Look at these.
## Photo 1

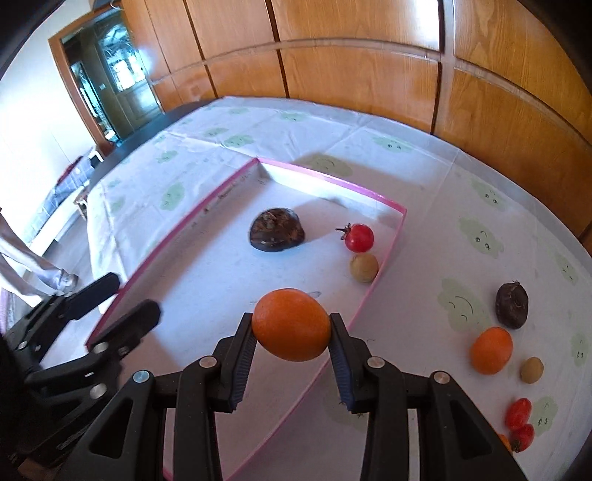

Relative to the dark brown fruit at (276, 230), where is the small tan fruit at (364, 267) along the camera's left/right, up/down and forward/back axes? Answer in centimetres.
7.0 cm to the right, 3.1 cm down and 2.3 cm back

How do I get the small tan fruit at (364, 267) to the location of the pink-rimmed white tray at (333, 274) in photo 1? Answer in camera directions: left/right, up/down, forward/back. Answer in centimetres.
2.2 cm to the left, 0.7 cm down and 2.0 cm forward

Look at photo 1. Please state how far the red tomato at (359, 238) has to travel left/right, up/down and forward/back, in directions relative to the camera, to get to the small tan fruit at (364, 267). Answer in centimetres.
0.0 cm to the right, 2.4 cm down and 1.3 cm back

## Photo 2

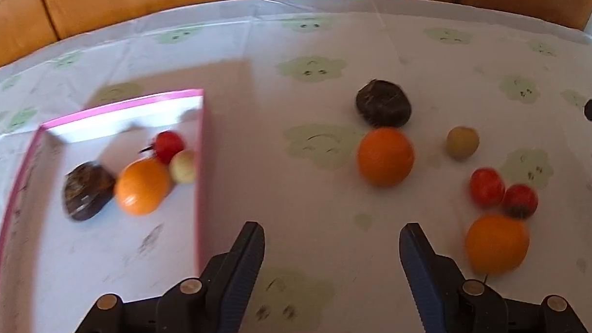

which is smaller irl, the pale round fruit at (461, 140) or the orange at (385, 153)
The pale round fruit

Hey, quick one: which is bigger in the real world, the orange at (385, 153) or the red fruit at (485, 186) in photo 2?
The orange

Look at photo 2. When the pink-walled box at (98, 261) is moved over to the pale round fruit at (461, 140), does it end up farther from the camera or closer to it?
Farther

